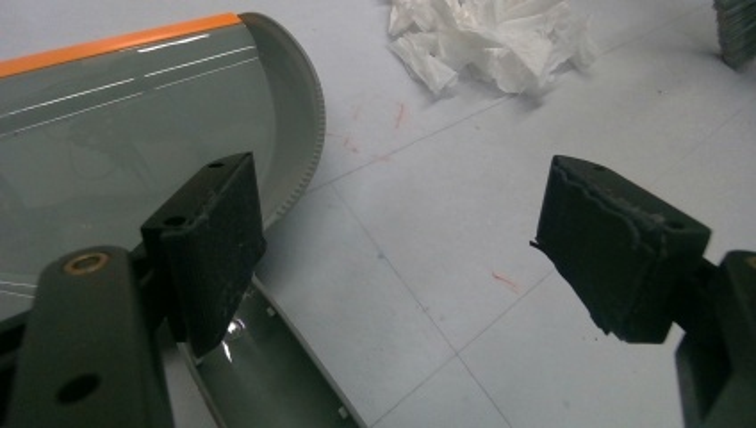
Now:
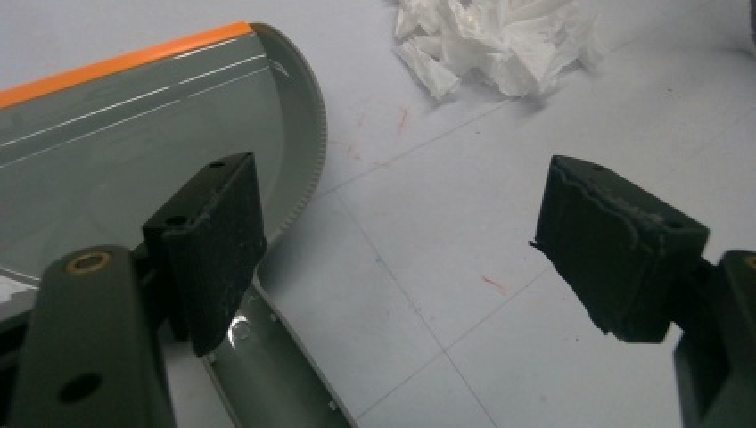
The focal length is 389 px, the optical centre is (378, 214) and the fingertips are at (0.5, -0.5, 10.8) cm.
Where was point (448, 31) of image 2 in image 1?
[444, 26]
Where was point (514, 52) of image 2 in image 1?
[510, 49]
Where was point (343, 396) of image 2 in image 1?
[353, 402]
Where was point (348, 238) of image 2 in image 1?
[347, 232]
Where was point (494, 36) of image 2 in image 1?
[492, 30]
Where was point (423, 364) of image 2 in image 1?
[435, 369]
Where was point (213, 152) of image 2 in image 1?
[196, 141]
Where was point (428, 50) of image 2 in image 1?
[424, 46]
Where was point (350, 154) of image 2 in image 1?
[347, 147]
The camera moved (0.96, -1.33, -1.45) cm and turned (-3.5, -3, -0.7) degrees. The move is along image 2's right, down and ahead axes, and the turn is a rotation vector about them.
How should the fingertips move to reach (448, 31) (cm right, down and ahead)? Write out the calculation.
Same point in image 1: (444, 26)
Lens distortion: small
Corrected for the turn = (444, 26) rotated by (3.5, 3, 0.7) degrees = (470, -5)
Disparity in y = -5 − 31 = -36 px
Pixels from centre = -5 − 214 = -219 px
Depth = (focal length × move down − pixels from centre × move ahead) ÷ disparity = (389 × (-1.33) − (-219) × (-1.45)) ÷ (-36) = (-517.37 − 317.55) ÷ (-36) = -834.92 ÷ (-36) = 23.2 cm
Right of the camera = (x − centre x) × depth ÷ focal length = (448 − 378) × 23.2 ÷ 389 = 4.2 cm
Down from the camera = (y − centre y) × depth ÷ focal length = (31 − 214) × 23.2 ÷ 389 = -10.9 cm
Offset = (right, down, depth) − fingertips = (4.2, -10.9, 23.2) − (0.5, -0.5, 10.8) = (3.7, -10.4, 12.4) cm
Between the fingers? no
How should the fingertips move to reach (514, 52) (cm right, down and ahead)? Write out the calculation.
Same point in image 1: (510, 49)
Lens distortion: small
Corrected for the turn = (510, 49) rotated by (3.5, 3, 0.7) degrees = (540, 18)
Disparity in y = 18 − 52 = -34 px
Pixels from centre = 18 − 214 = -196 px
Depth = (focal length × move down − pixels from centre × move ahead) ÷ disparity = (389 × (-1.33) − (-196) × (-1.45)) ÷ (-34) = (-517.37 − 284.2) ÷ (-34) = -801.57 ÷ (-34) = 23.6 cm
Right of the camera = (x − centre x) × depth ÷ focal length = (514 − 378) × 23.6 ÷ 389 = 8.3 cm
Down from the camera = (y − centre y) × depth ÷ focal length = (52 − 214) × 23.6 ÷ 389 = -9.8 cm
Offset = (right, down, depth) − fingertips = (8.3, -9.8, 23.6) − (0.5, -0.5, 10.8) = (7.8, -9.3, 12.8) cm
Between the fingers? no
